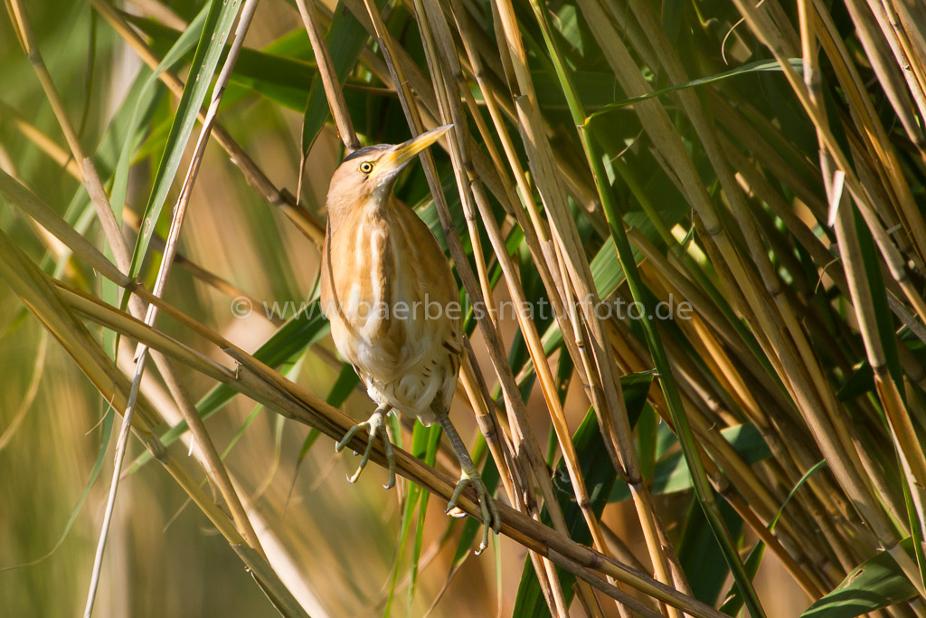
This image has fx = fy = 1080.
object width the bird at (394, 306):
7.5cm.
the bird at (394, 306) z-depth:
62.9cm.
